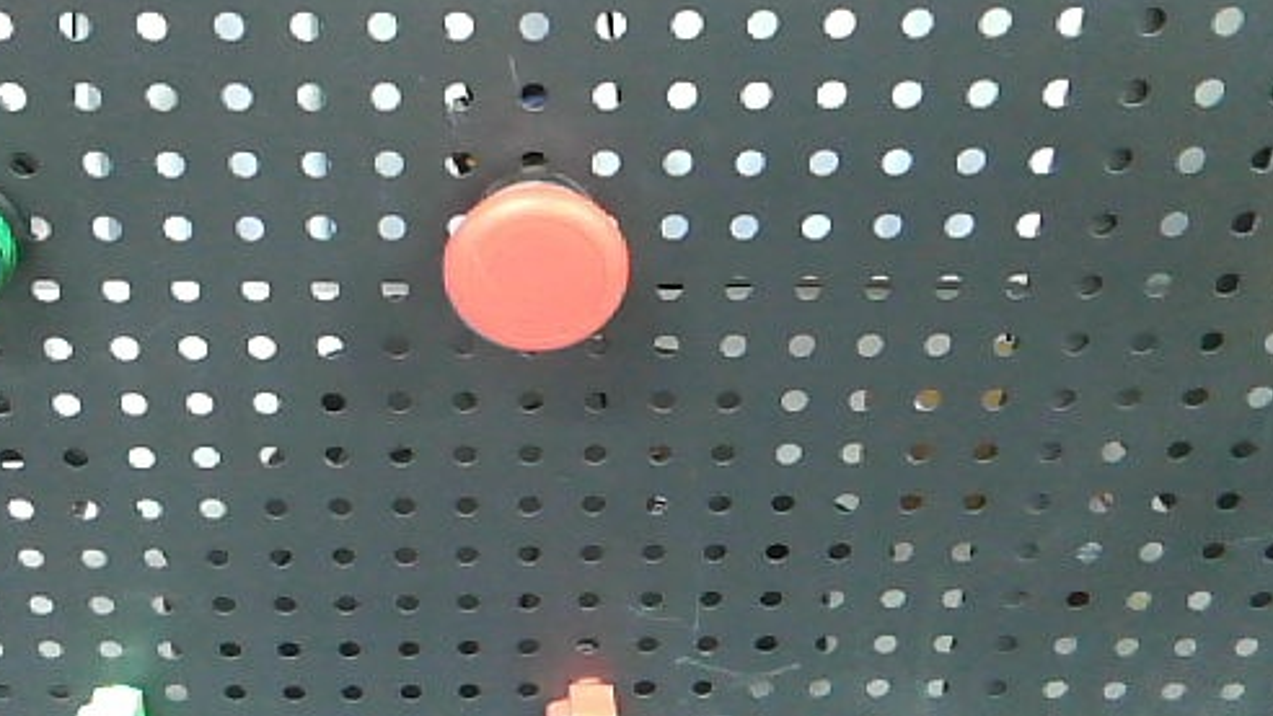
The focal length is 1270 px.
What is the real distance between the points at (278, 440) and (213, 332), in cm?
3.3
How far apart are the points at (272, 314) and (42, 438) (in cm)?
6.8
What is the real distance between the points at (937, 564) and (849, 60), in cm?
14.4
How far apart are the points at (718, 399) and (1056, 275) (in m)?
0.082
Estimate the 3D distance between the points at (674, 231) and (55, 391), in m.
0.151
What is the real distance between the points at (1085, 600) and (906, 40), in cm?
16.8
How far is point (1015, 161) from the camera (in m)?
0.279
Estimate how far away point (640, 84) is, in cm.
26.9
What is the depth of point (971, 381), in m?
0.305
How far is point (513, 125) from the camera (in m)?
0.274
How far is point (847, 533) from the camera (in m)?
0.325
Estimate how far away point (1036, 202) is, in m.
0.283
